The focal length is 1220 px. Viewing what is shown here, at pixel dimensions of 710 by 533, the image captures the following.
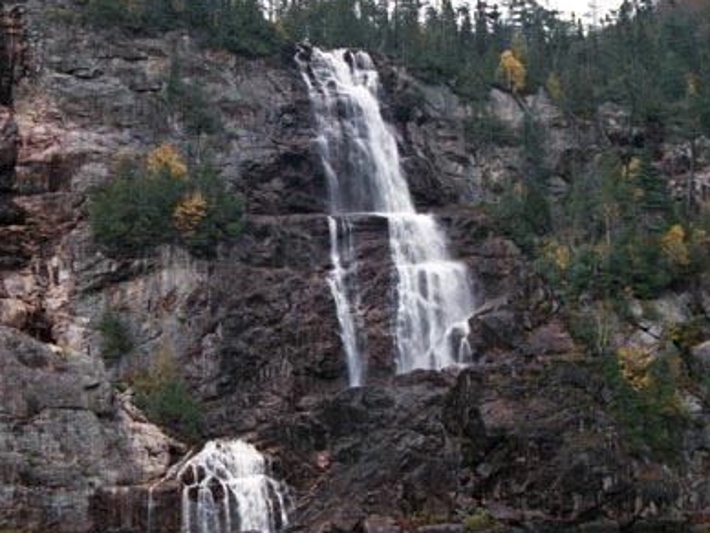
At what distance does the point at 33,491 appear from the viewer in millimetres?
79649

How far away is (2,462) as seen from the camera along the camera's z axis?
8000 cm

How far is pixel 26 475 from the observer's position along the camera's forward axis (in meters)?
80.2

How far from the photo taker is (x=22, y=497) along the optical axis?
7911cm

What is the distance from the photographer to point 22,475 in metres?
80.0

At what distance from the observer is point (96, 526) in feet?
263

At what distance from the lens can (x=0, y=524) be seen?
76.7 metres

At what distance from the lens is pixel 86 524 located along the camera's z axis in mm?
79947

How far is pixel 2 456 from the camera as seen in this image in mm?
80440
